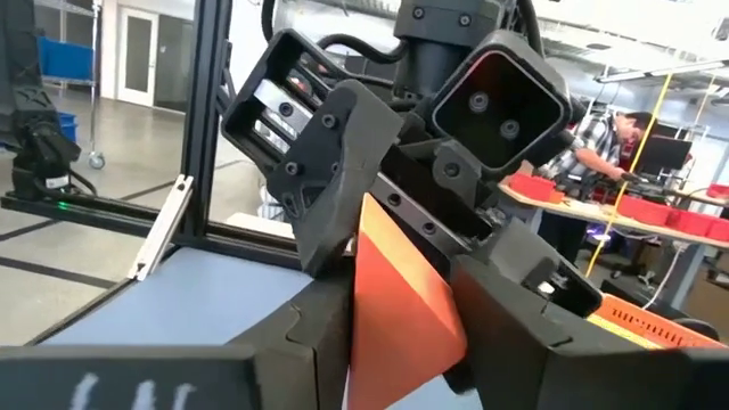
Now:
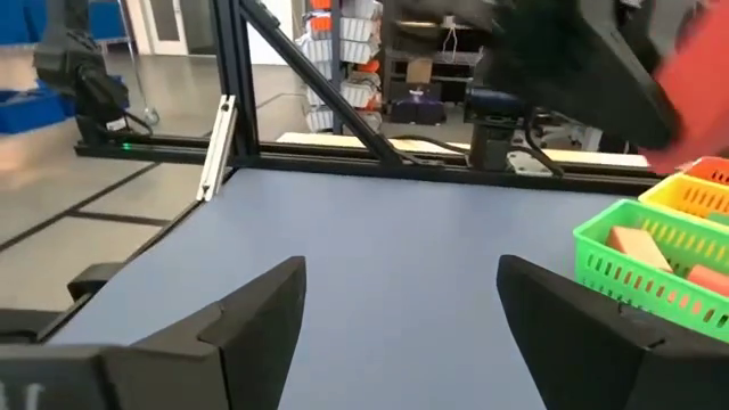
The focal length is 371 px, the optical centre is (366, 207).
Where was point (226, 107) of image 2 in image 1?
[181, 187]
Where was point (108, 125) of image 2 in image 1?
[48, 181]
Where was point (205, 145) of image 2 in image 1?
[151, 217]
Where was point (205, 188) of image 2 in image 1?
[140, 266]
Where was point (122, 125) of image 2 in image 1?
[64, 183]
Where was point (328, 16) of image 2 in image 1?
hidden
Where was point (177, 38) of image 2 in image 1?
[145, 89]
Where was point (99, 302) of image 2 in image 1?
out of view
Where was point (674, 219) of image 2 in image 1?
hidden
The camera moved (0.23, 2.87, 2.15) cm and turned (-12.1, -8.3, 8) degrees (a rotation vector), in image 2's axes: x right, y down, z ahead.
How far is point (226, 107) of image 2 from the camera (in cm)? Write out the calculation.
In image 1: (181, 187)
Lens distortion: small
With the camera's turn undone = (181, 187) rotated by (12.1, 8.3, -8) degrees = (234, 132)
Parallax in y = 132 - 107 = 25 px
Pixels from centre = 132 - 207 = -75 px
Depth = (focal length · move down - pixels from centre · move ahead) / parallax = (371 · 2.87 - (-75) · 2.15) / 25 = (1064.77 - (-161.25)) / 25 = 1226.02 / 25 = 49.0 cm
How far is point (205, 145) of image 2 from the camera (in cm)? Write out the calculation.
In image 1: (151, 217)
Lens distortion: small
With the camera's turn undone = (151, 217) rotated by (12.1, 8.3, -8) degrees = (214, 165)
Parallax in y = 165 - 145 = 20 px
Pixels from centre = 165 - 207 = -42 px
Depth = (focal length · move down - pixels from centre · move ahead) / parallax = (371 · 2.87 - (-42) · 2.15) / 20 = (1064.77 - (-90.3)) / 20 = 1155.07 / 20 = 57.8 cm
